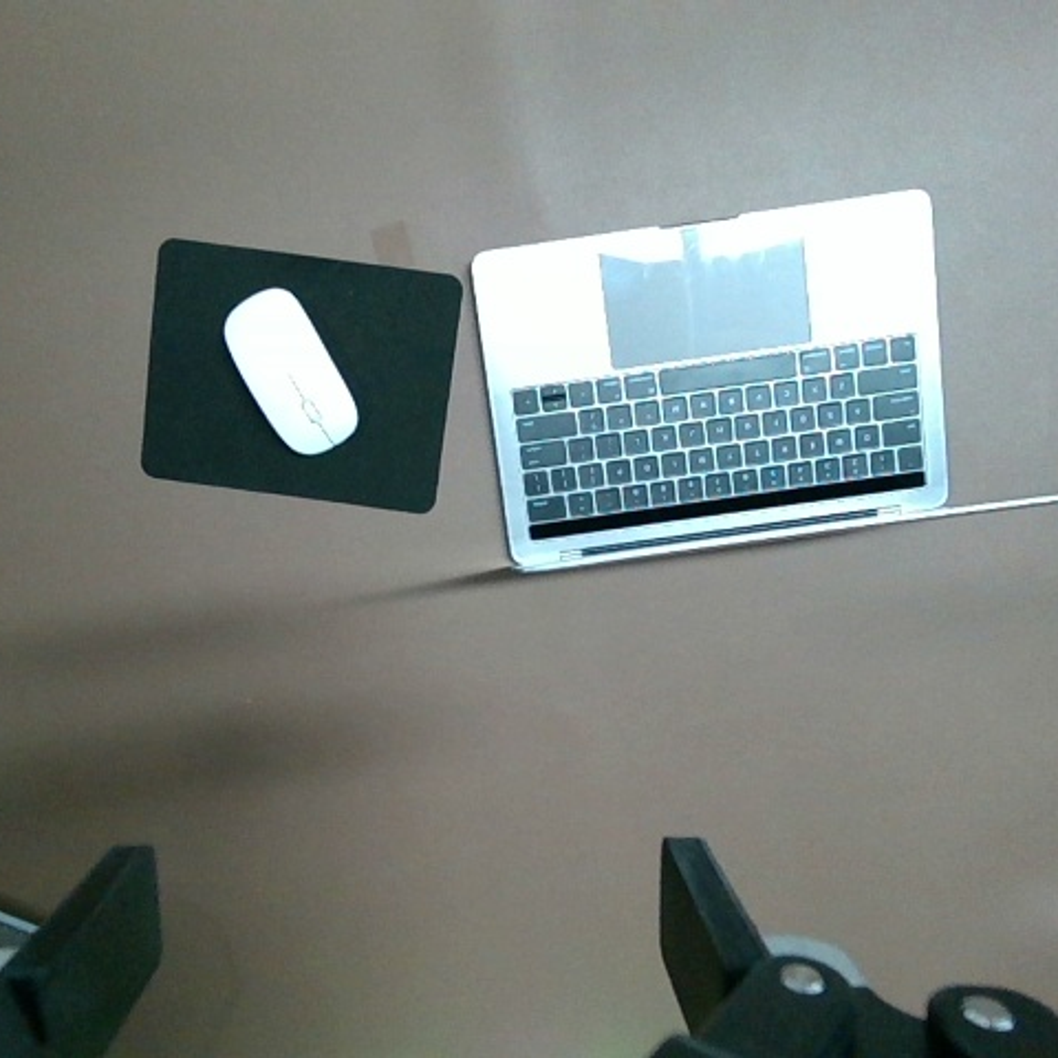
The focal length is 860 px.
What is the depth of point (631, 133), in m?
0.554
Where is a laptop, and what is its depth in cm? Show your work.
Location: (717, 384)
Edges: (492, 414), (939, 351)
Apparent size = sqrt((939 - 492)**2 + (414 - 351)**2) = 451 px
True size ~ 30.1 cm
Distance = focal length * true size / apparent size = 860 * 30.1 / 451 = 57.4 cm
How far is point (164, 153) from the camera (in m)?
0.562
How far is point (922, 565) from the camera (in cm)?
59.1
